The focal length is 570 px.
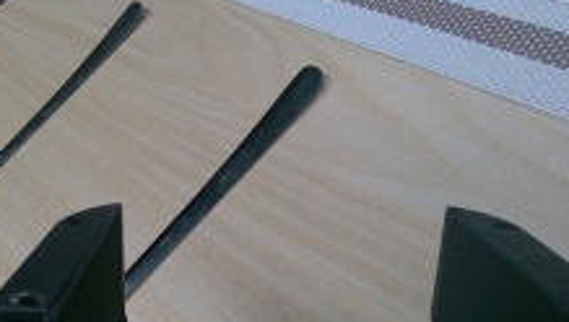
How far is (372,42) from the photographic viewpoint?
0.189m

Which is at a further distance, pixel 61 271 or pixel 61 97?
pixel 61 97

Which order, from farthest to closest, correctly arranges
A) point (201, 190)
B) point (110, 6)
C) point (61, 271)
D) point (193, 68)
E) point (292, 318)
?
point (110, 6) → point (193, 68) → point (201, 190) → point (292, 318) → point (61, 271)

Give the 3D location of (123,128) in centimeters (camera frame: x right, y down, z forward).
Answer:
(-6.0, -1.2, 20.6)

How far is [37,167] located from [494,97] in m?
0.161

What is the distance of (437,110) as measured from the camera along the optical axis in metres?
0.167

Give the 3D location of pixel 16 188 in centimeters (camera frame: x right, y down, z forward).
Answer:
(-10.3, 1.0, 20.8)

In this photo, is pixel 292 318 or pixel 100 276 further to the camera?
pixel 292 318

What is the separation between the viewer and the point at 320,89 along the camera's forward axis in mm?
185

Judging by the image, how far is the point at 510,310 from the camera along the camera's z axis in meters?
0.081

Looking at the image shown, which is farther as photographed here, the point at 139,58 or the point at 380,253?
the point at 139,58

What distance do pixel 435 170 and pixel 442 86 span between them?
0.093ft

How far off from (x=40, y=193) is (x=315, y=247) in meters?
0.110

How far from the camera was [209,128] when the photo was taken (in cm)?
19.2

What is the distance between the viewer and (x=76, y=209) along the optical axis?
0.628 ft

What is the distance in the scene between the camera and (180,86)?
207 millimetres

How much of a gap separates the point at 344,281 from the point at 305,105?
2.45 inches

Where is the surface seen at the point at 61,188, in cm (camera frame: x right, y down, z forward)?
(-8.2, 1.0, 19.9)

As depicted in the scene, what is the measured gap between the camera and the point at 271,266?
0.509ft

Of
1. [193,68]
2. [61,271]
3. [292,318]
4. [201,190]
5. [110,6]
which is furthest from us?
[110,6]

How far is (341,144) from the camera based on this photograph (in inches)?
6.72

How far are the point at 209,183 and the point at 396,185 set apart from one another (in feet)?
0.189

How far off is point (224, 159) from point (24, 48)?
13.8 cm
